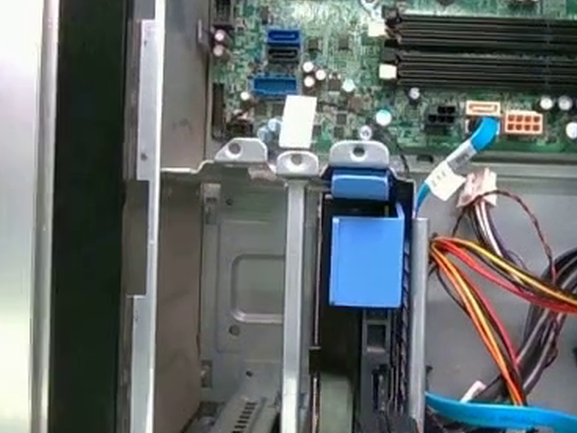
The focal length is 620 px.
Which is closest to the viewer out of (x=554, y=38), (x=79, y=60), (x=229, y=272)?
(x=79, y=60)

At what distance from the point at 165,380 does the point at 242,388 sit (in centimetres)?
8.2

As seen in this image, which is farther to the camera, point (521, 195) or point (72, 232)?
point (521, 195)

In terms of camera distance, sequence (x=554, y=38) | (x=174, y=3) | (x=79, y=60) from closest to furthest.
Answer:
(x=79, y=60), (x=174, y=3), (x=554, y=38)

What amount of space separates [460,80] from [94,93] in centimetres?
19.7

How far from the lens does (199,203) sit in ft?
1.090

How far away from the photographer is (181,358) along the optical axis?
11.57 inches

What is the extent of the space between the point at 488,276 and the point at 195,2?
0.184 m

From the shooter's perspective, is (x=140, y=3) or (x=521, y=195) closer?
(x=140, y=3)

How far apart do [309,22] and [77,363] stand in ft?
0.694

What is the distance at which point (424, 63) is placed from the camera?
306mm

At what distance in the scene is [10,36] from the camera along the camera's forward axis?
355 millimetres

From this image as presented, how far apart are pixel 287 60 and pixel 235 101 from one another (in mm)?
34

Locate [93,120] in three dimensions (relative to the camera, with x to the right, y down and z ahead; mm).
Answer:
(-52, -26, 170)

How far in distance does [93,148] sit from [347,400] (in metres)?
0.102

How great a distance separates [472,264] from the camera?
26.0 centimetres

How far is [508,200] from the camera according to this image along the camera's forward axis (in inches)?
12.52

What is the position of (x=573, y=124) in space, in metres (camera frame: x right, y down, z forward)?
(0.142, -0.046, 0.297)

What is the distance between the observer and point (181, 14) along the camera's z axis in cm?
27.3

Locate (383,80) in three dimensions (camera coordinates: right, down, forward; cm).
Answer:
(4.9, -6.9, 31.3)

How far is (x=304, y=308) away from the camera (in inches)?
7.41

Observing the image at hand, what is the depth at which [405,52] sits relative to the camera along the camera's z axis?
12.09 inches

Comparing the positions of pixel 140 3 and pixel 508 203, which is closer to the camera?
pixel 140 3
